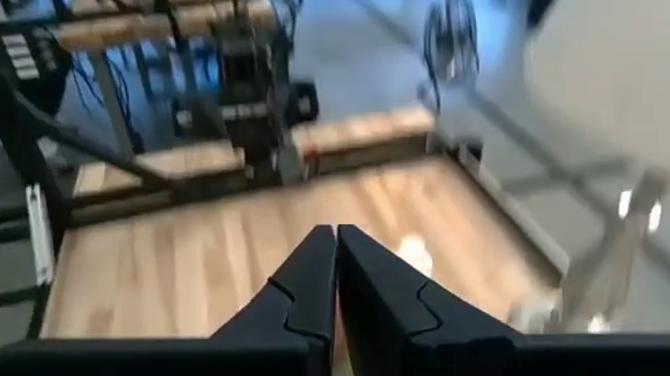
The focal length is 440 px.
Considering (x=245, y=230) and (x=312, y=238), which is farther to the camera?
(x=245, y=230)

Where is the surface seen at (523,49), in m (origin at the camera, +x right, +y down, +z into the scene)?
(1.385, -1.025, 3.346)

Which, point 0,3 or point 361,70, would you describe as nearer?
point 0,3

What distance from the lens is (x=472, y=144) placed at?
0.891 meters

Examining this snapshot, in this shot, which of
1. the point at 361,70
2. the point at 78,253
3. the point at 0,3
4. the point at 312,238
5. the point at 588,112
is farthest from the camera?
the point at 361,70

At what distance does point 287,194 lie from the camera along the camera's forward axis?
819mm

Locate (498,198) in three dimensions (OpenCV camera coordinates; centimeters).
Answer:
(28.2, 1.8, 79.4)

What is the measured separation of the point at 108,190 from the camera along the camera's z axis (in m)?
0.800

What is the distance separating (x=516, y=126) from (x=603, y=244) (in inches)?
88.60

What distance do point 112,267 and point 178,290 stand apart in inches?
5.00

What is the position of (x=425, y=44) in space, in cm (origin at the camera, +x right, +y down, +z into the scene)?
(52.7, -84.1, 260.9)

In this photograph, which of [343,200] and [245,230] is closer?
[245,230]

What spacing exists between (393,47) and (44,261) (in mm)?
3108

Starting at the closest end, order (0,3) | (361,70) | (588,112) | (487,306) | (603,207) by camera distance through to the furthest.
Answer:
(588,112)
(487,306)
(0,3)
(603,207)
(361,70)

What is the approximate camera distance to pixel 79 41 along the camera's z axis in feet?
4.818

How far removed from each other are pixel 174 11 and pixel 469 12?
1.801 metres

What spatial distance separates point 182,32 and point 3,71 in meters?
1.096

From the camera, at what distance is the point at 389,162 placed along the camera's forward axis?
2.934 feet

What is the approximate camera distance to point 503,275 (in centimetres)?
68.3

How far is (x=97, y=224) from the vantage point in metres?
0.757

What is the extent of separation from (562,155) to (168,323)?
2.233 metres

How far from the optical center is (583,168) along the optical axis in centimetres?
224.5

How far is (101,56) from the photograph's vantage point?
154.7 centimetres
